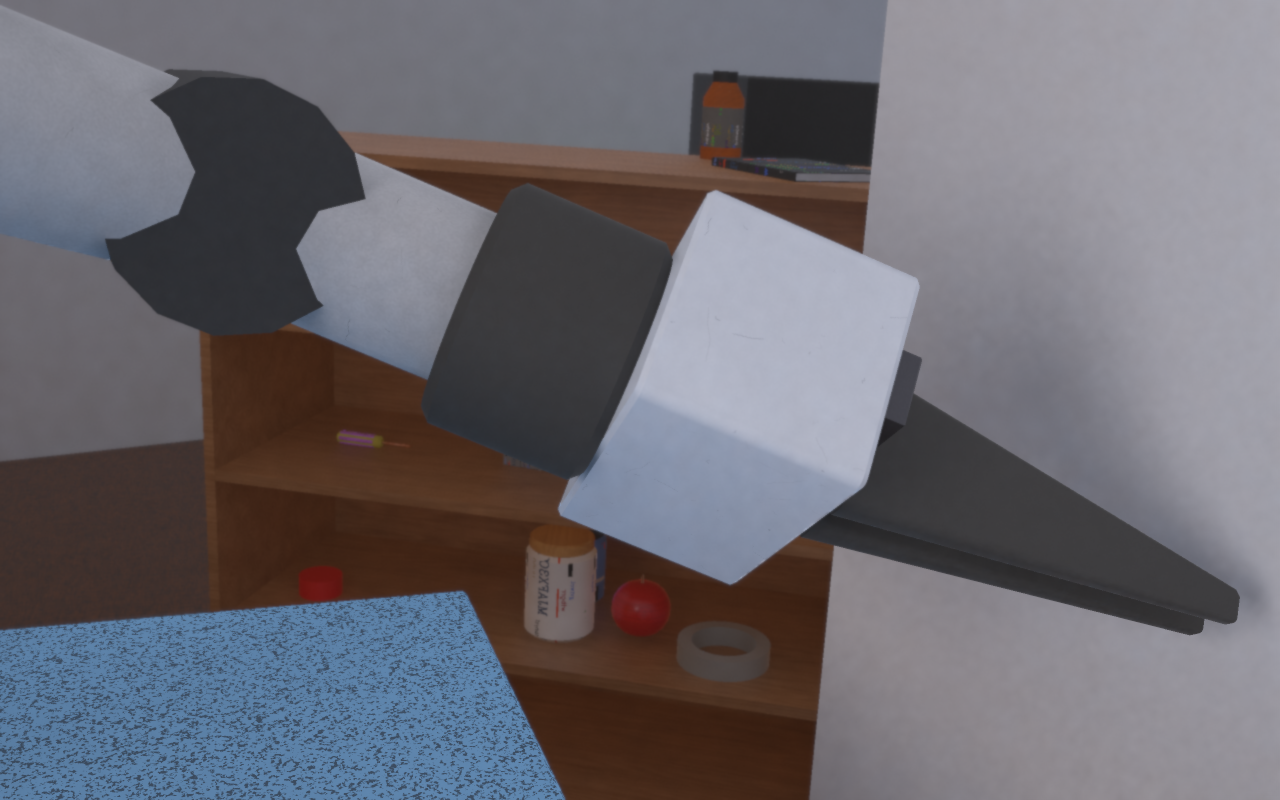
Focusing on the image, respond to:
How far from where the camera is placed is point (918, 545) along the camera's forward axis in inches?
13.58

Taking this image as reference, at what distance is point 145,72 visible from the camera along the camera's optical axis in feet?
0.951

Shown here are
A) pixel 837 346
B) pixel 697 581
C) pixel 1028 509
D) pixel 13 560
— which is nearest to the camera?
pixel 837 346

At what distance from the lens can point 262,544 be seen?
1.583 metres

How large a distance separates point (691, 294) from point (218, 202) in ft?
0.372

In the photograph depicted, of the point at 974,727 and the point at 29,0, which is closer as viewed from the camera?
the point at 974,727

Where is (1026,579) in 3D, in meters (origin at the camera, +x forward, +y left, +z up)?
(0.349, -0.108, -0.050)

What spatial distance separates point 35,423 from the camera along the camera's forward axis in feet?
10.488

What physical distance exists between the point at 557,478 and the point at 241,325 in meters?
1.188

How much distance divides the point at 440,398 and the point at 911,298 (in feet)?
0.388

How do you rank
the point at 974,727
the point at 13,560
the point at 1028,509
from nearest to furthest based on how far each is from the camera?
the point at 1028,509 → the point at 974,727 → the point at 13,560

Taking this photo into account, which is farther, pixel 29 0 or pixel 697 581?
pixel 29 0

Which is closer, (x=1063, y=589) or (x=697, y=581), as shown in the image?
(x=1063, y=589)

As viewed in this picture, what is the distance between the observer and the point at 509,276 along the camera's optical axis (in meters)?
0.301

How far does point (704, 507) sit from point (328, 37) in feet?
10.822

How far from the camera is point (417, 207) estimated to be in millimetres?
314

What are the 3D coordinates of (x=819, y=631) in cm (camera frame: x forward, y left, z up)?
(155.3, -22.2, -28.7)

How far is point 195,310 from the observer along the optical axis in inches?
11.79

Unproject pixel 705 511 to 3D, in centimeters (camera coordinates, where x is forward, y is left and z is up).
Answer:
(32.8, -1.7, -2.9)

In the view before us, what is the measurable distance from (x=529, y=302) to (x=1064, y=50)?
245 mm

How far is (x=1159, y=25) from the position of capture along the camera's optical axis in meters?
0.396

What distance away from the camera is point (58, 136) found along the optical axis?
0.262 meters

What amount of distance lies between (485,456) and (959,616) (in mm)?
1089
